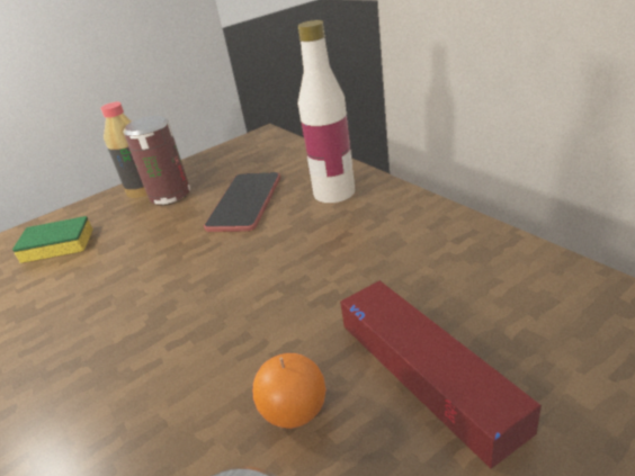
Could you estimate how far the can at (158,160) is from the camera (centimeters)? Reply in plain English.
Along the camera's viewing axis, the can at (158,160) is 74.6 cm out.

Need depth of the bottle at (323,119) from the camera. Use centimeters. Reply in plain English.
The camera is separated from the bottle at (323,119) by 65.6 cm.

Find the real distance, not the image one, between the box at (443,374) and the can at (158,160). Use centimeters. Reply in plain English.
The segment joining the box at (443,374) and the can at (158,160) has a length of 52.5 cm.

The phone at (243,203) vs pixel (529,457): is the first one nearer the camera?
Nope

